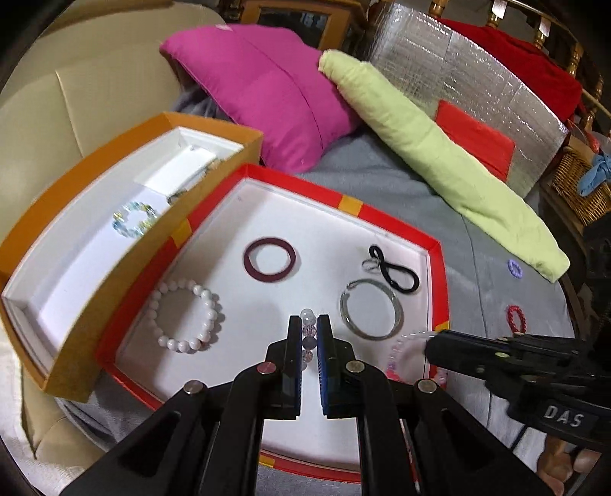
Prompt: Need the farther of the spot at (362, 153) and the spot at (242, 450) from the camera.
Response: The spot at (362, 153)

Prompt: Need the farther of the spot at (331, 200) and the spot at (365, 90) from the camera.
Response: The spot at (365, 90)

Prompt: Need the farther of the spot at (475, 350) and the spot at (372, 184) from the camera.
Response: The spot at (372, 184)

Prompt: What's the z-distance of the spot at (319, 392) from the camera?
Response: 6.2 inches

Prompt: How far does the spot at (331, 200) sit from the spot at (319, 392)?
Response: 8.1 inches

